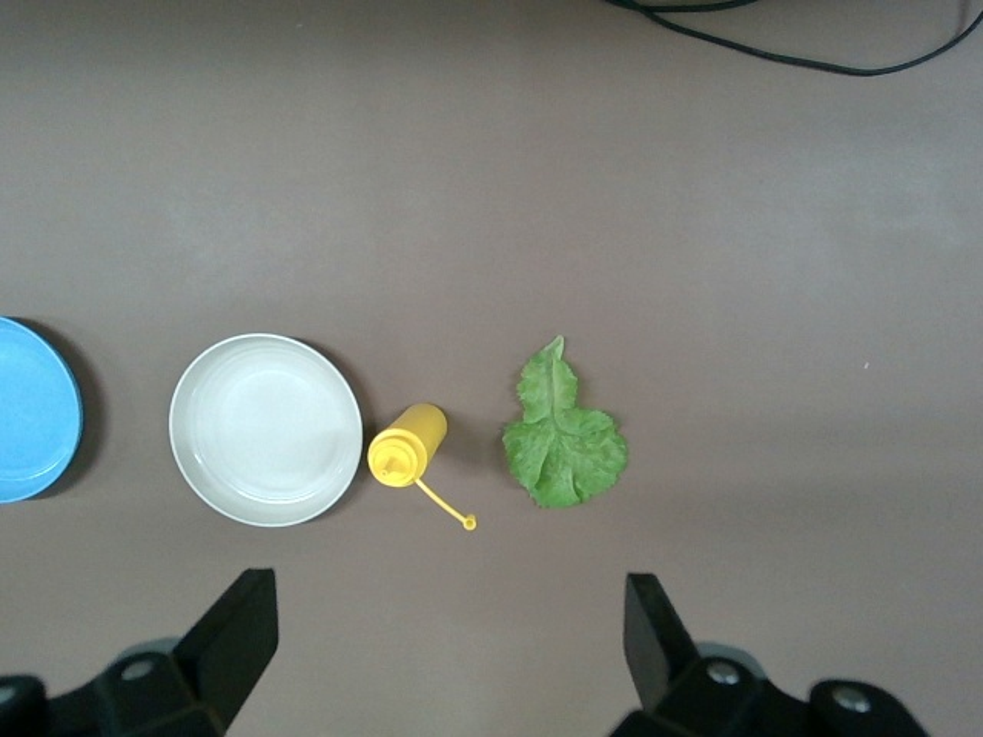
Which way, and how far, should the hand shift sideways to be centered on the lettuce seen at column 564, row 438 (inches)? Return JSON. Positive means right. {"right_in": 3.3}
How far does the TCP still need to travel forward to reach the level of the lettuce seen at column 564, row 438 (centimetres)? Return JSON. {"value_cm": 41.9}
